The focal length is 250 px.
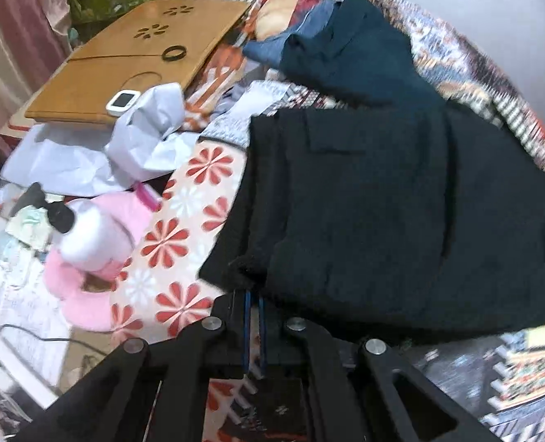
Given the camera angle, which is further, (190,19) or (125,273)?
(190,19)

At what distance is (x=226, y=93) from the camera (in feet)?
1.153

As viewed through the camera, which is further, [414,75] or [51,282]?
[414,75]

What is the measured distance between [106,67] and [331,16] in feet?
1.348

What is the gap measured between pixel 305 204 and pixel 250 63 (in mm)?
353

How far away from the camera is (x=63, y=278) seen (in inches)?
9.47

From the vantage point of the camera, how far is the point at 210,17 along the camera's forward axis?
41.3cm

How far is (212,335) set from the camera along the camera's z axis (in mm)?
74

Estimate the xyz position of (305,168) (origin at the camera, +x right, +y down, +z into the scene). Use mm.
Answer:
(25, -38, 181)

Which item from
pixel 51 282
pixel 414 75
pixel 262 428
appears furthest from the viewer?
pixel 414 75

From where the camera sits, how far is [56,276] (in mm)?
235

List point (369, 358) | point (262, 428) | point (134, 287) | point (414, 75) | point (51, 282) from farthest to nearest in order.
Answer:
point (414, 75) > point (51, 282) > point (134, 287) > point (262, 428) > point (369, 358)

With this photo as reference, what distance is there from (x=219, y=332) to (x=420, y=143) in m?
0.200

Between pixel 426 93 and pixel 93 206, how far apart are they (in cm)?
45.5

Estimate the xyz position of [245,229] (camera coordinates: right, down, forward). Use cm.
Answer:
(-1.8, 0.6, 17.1)

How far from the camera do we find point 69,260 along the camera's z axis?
18.4cm

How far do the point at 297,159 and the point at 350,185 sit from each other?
0.147 ft

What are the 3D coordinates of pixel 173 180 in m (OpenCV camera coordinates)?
(-0.087, -0.036, 0.207)

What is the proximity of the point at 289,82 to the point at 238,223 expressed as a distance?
21.8 cm

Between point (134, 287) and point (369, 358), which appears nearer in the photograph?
point (369, 358)

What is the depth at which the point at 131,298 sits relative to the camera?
161 mm

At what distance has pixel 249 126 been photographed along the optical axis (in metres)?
0.214

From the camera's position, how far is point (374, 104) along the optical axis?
28.3 centimetres
